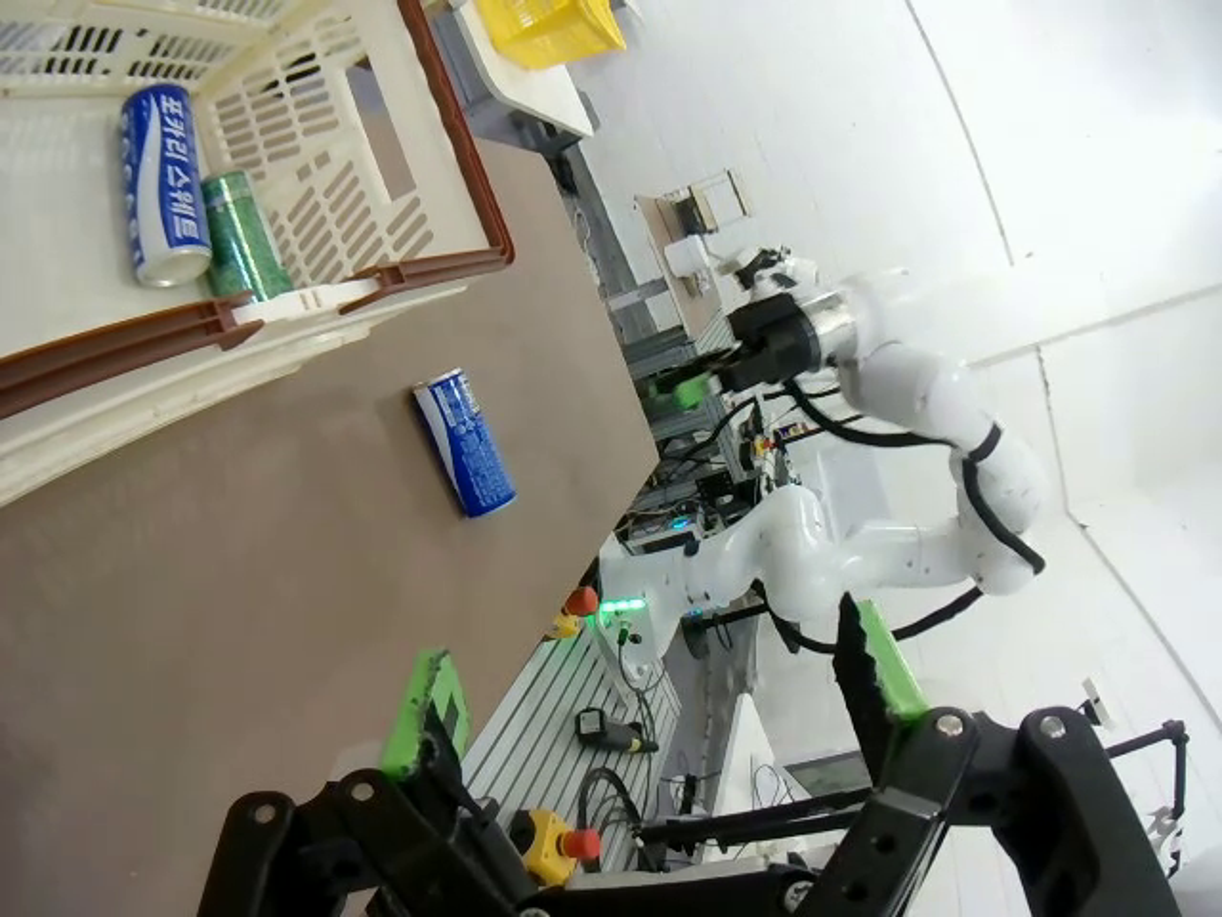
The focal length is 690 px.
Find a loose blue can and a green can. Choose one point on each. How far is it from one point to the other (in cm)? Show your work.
Loose blue can: pixel (464, 440), depth ≈ 61.5 cm
Green can: pixel (247, 235), depth ≈ 39.9 cm
Difference across the image ≈ 17.0 cm
Depth difference = 61.5 − 39.9 = 21.6 cm
Straight-line distance = √(difference across the image² + depth difference²) = √(17.0² + 21.6²) = 27.5 cm
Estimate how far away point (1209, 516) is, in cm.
321.3
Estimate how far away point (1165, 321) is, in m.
3.454
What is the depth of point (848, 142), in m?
3.727
